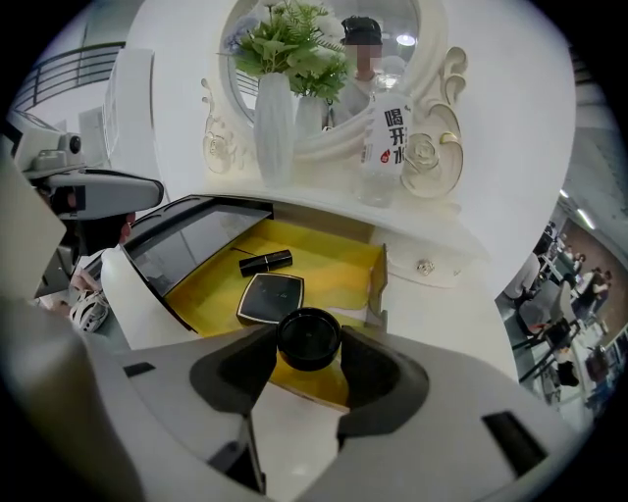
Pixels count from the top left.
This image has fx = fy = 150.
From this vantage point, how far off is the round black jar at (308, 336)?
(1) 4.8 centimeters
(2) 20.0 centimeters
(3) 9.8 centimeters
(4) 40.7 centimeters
3
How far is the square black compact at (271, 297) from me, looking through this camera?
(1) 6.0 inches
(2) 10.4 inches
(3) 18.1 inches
1
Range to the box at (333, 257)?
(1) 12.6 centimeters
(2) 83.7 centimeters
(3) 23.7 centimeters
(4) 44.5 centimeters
3
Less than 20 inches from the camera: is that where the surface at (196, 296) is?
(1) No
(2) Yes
2
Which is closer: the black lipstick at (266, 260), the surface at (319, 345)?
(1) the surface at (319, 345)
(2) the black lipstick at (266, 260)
1
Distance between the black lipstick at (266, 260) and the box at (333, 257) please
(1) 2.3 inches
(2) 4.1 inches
2
